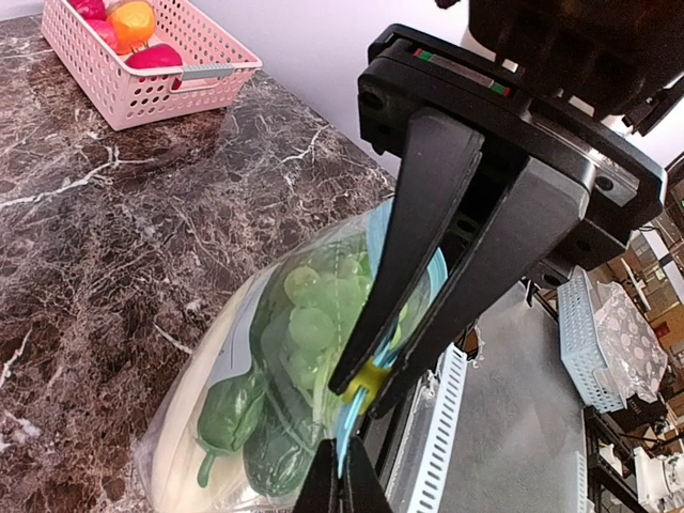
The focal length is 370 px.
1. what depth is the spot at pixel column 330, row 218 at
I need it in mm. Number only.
458
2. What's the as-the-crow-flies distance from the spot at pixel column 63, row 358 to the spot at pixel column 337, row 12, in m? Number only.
0.675
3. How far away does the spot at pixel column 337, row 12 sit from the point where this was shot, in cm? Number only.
57.7
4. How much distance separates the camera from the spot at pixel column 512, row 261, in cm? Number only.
8.0
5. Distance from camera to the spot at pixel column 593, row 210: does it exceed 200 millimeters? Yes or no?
No
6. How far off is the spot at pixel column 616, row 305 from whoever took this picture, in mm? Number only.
579
